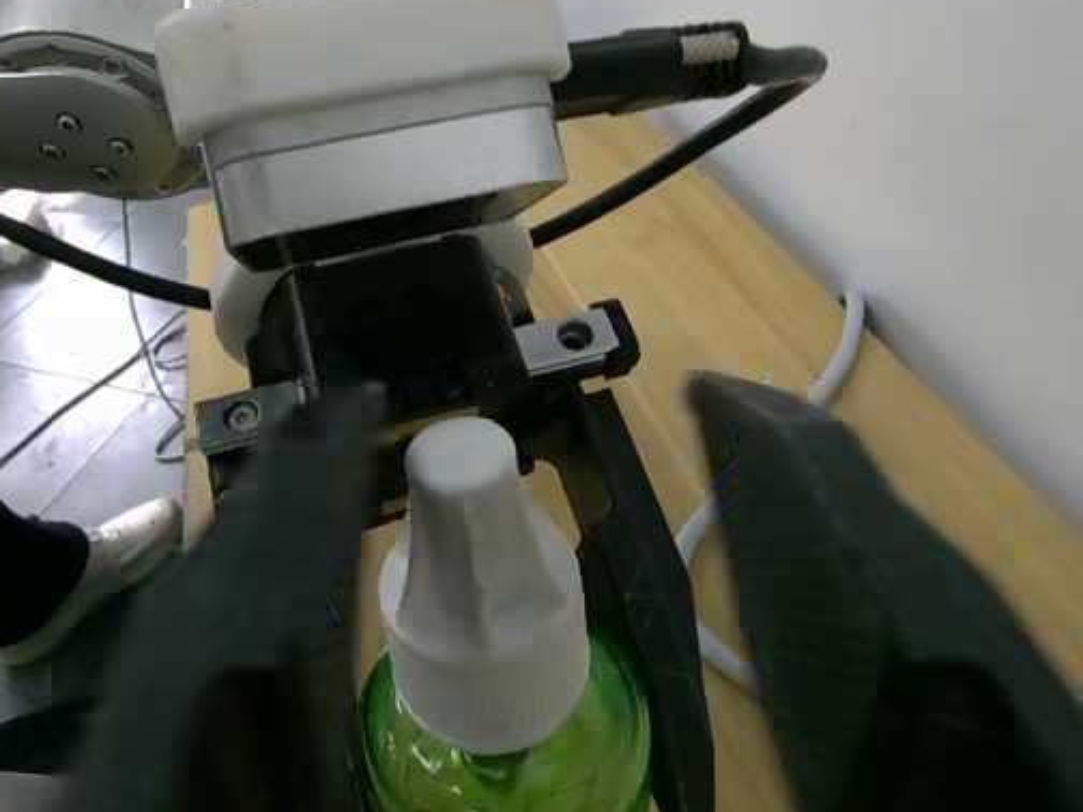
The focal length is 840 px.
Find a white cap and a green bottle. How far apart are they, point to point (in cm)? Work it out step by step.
White cap: at (480, 591), depth ≈ 10.0 cm
Green bottle: at (503, 725), depth ≈ 10.4 cm
Gap across the image ≈ 1.8 cm
Depth gap = 10.4 − 10.0 = 0.4 cm
Total distance = √(gap across the image² + depth gap²) = √(1.8² + 0.4²) = 1.8 cm
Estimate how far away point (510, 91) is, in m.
0.110
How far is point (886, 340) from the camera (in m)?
0.373
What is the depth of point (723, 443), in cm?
9.0
